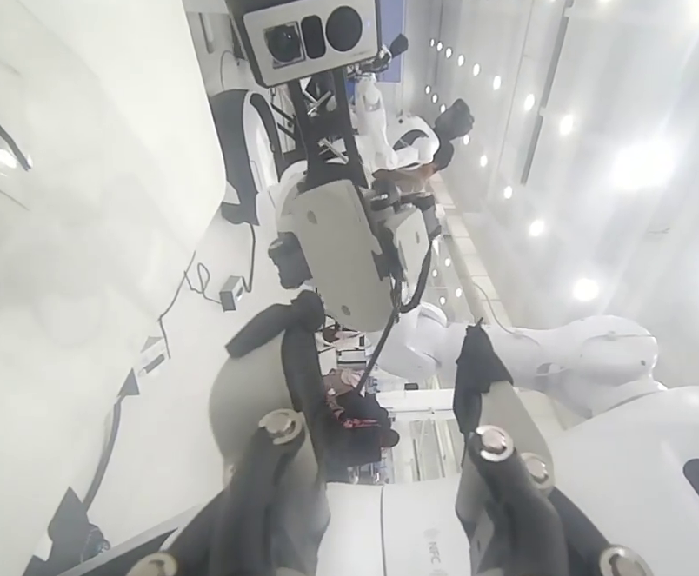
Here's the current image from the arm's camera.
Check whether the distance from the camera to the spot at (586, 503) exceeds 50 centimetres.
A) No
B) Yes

A)

